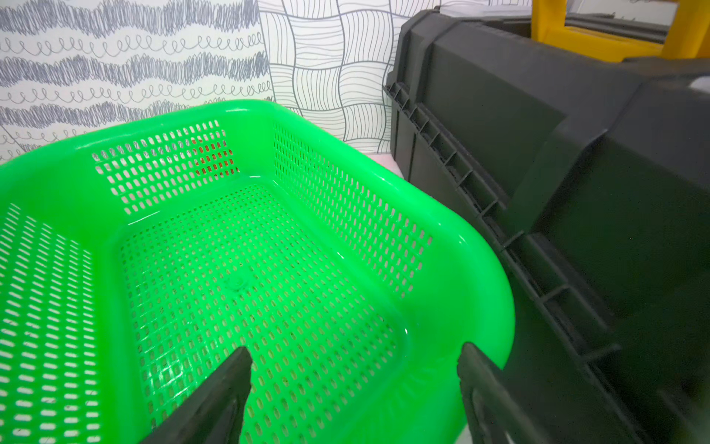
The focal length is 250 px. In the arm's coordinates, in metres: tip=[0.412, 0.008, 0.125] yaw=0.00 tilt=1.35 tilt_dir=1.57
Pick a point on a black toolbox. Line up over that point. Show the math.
Black toolbox: pixel (575, 154)
Going straight down, the gripper lands at: (351, 434)
Offset right in the picture ~ 0.097 m
Offset up in the picture ~ 0.059 m
Picture right, in the arm's axes = (cos(yaw), sin(yaw)) = (cos(0.00), sin(0.00)) = (1.000, 0.000)
Picture up, in the arm's axes = (-sin(yaw), cos(yaw)) = (0.000, 1.000)
Move = offset right * picture right + offset up * picture up = 0.097 * (1.000, 0.000) + 0.059 * (0.000, 1.000) = (0.097, 0.059) m
Target = tip + move = (0.412, 0.008) + (0.097, 0.059) = (0.509, 0.067) m
Length of the move = sqrt(0.097**2 + 0.059**2) = 0.114 m
Lined up to begin with (within 0.02 m)? 0.114 >= 0.02, so no
